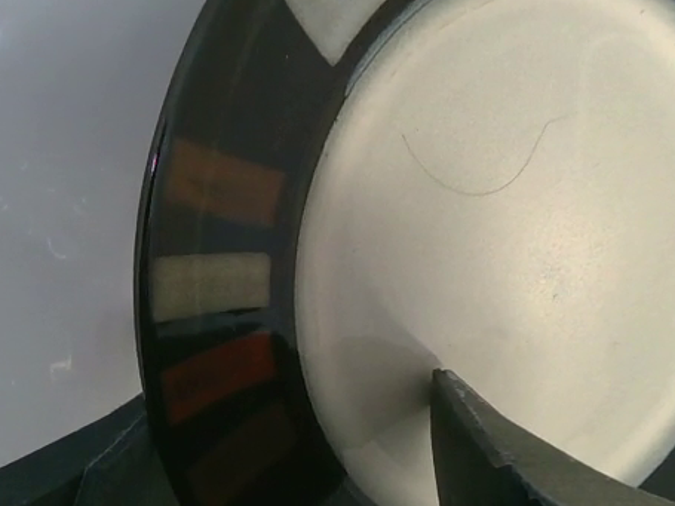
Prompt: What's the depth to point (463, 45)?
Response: 0.128 metres from the camera.

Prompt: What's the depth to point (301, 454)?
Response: 0.117 metres from the camera.

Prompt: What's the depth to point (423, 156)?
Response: 0.123 metres from the camera.

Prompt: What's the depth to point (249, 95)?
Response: 0.093 metres from the camera.

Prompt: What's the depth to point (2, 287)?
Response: 0.135 metres from the camera.

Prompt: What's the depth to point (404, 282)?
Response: 0.128 metres from the camera.

